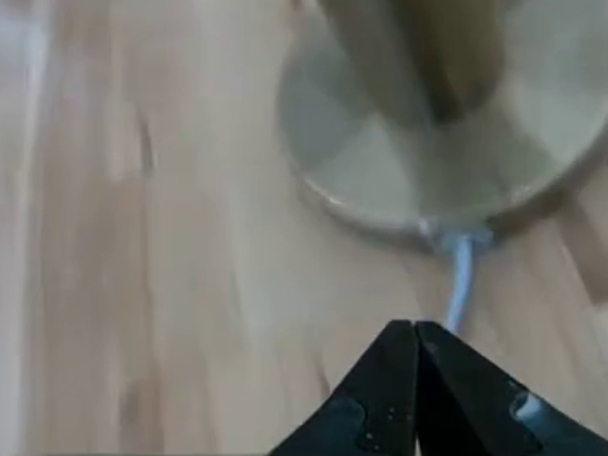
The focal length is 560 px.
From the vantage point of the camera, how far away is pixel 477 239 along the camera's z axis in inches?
5.60

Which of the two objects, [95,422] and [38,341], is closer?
[95,422]

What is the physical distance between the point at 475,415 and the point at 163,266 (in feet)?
0.442

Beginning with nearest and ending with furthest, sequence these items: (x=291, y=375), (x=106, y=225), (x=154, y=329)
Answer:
(x=291, y=375)
(x=154, y=329)
(x=106, y=225)

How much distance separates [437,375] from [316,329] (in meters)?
0.075

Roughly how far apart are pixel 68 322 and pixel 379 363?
139 millimetres

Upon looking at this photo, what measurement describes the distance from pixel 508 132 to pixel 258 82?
9.3cm

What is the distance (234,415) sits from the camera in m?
0.152

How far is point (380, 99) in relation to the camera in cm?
15.3

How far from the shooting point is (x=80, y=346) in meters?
0.184

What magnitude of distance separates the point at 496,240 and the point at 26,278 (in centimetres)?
16.1

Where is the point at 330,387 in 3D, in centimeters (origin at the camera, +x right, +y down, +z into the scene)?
(0.7, 4.1, 14.4)

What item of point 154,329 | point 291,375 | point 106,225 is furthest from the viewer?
point 106,225

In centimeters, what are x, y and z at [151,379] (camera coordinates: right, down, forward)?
(-4.4, 4.4, 16.8)

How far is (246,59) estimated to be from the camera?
20.7 cm

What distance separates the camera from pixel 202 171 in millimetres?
193

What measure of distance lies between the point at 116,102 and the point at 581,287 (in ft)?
0.597

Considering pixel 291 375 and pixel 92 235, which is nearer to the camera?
pixel 291 375

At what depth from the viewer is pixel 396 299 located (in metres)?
0.146

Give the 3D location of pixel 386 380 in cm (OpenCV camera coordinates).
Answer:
(1.1, 2.1, 7.5)

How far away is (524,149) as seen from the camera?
0.459ft

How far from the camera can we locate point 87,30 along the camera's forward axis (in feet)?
0.840
